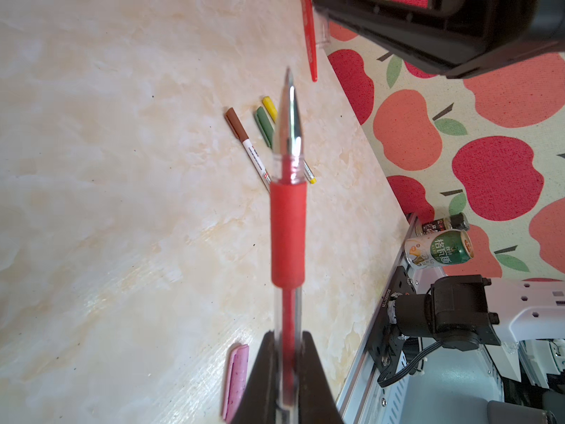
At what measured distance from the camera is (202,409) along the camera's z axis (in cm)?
20.5

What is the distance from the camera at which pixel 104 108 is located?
21.6cm

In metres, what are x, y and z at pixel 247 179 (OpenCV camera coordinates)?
(-0.044, -0.039, 0.299)

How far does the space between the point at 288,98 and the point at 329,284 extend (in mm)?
319

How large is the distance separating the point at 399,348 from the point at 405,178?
388mm

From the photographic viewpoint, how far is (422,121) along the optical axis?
1.780ft

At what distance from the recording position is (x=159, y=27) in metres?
0.275

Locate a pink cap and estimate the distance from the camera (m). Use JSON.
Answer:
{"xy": [238, 378], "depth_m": 0.221}

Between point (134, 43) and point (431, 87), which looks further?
point (431, 87)

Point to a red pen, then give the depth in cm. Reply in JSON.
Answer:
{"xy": [288, 227], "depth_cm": 6.7}

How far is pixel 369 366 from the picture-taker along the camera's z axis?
356 mm

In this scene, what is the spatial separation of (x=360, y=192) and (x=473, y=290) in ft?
0.754

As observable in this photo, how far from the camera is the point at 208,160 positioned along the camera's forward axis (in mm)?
271

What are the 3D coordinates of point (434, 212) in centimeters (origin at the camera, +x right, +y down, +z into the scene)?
(39.7, 0.0, 61.0)

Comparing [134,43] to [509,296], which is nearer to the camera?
[134,43]

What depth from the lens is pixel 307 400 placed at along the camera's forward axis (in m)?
0.063

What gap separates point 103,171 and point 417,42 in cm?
23.8

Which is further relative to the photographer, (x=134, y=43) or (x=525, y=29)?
(x=134, y=43)

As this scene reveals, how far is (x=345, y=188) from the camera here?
44.3 centimetres
